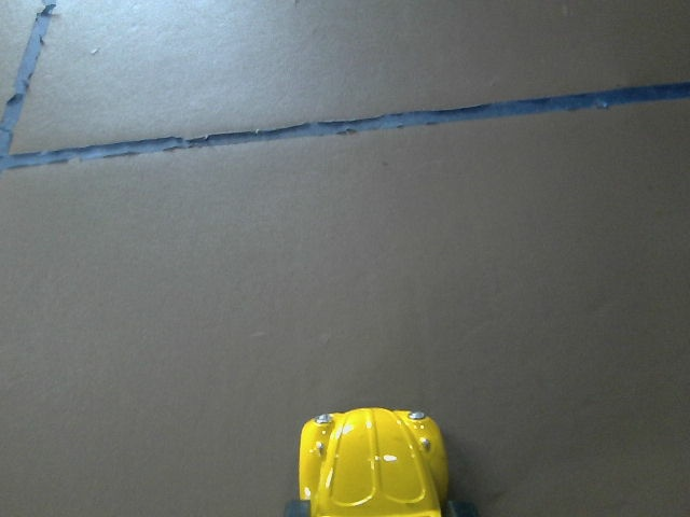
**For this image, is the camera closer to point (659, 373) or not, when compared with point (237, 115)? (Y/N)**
Y

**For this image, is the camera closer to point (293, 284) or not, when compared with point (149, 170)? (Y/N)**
Y

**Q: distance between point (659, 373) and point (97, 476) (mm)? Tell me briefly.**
distance from point (659, 373) to point (97, 476) is roughly 212 mm

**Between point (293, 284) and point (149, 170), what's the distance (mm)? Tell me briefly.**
The Euclidean distance from point (293, 284) to point (149, 170) measures 101 mm.

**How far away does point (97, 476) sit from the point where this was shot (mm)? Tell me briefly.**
The scene depth at point (97, 476) is 186 mm.

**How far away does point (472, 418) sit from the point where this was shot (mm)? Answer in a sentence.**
In this image, the depth of point (472, 418) is roughly 184 mm.

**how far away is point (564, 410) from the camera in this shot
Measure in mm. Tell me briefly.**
Point (564, 410) has a depth from the camera of 182 mm.

